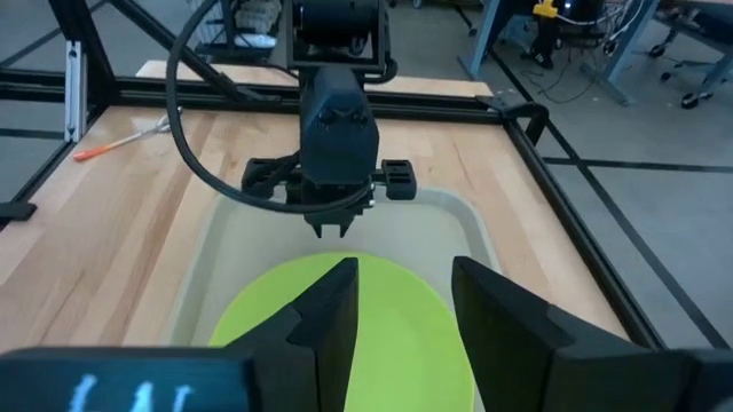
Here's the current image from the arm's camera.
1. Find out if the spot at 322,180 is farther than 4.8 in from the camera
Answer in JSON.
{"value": true}
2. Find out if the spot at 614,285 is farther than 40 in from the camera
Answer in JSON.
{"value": false}
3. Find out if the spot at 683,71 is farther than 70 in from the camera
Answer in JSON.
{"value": true}
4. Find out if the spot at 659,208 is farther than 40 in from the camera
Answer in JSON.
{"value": true}
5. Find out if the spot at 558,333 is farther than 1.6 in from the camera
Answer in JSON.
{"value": true}
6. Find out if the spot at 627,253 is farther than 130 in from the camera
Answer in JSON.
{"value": false}
